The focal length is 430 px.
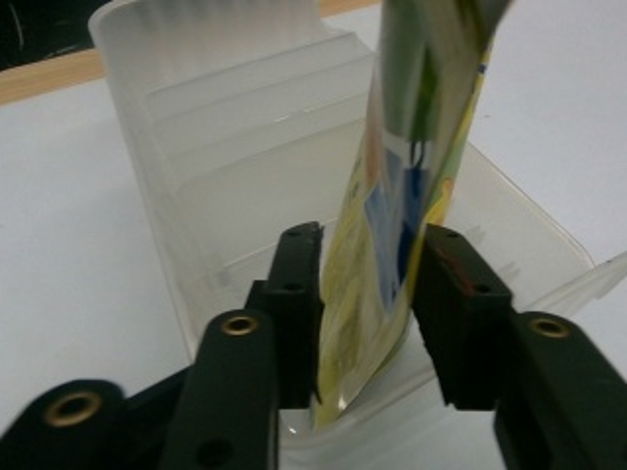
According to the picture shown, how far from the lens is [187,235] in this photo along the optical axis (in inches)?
9.20

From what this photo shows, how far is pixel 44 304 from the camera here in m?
0.222

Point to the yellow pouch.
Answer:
(402, 206)

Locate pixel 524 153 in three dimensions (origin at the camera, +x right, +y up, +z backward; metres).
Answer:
(0.136, 0.052, -0.268)

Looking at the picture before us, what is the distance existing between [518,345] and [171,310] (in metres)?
0.184

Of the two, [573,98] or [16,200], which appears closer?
[16,200]

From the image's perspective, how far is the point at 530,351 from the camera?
63 mm

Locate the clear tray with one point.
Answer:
[206,126]

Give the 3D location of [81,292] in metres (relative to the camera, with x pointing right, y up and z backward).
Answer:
(-0.121, -0.030, -0.226)

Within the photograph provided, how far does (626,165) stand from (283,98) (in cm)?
22.3

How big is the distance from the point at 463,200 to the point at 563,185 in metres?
0.063

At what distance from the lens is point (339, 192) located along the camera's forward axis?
25.4cm

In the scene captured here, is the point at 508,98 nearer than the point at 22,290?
No

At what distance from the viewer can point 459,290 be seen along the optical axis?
0.075 meters

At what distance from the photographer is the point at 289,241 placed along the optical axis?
0.326ft

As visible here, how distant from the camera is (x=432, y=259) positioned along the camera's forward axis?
3.48 inches

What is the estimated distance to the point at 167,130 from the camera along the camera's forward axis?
0.869 ft

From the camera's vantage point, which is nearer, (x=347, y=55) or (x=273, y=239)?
(x=273, y=239)

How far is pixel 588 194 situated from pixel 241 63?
22.4cm
